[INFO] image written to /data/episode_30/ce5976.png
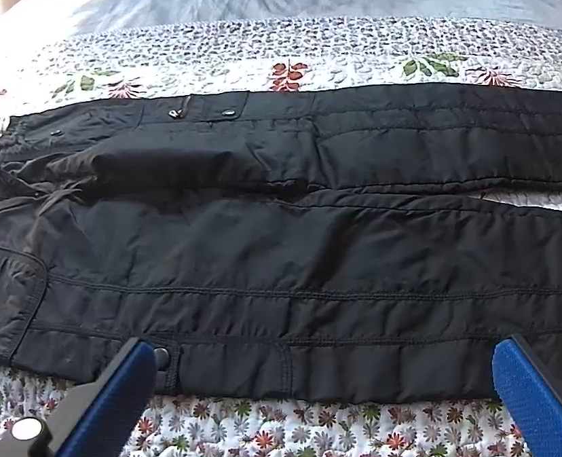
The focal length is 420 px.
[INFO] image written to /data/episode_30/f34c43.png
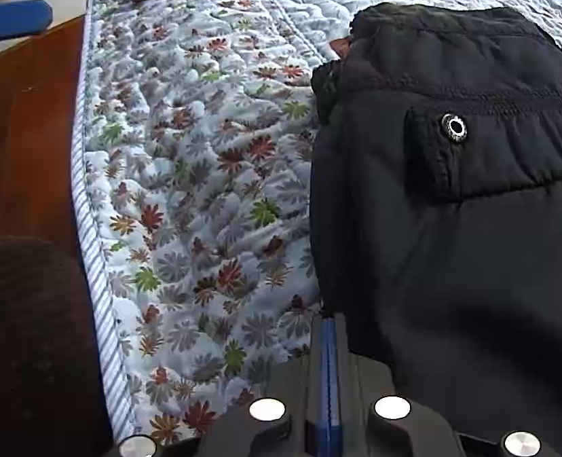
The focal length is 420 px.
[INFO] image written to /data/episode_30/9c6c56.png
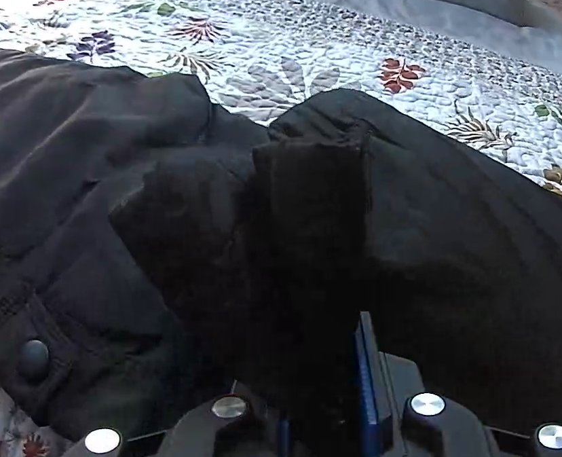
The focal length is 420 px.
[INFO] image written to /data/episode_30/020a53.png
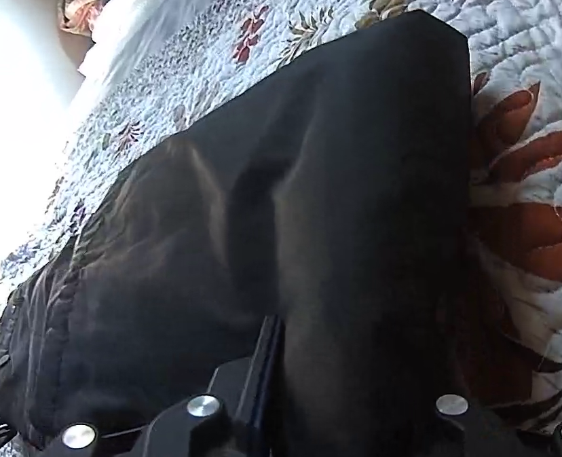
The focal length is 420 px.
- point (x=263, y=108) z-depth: 0.177 metres
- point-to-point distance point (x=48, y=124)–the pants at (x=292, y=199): 2.021 metres
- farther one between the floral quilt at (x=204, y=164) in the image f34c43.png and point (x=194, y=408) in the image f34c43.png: the floral quilt at (x=204, y=164) in the image f34c43.png
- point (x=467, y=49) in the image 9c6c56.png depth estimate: 0.591 metres
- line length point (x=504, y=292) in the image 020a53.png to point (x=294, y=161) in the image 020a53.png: 0.086 metres
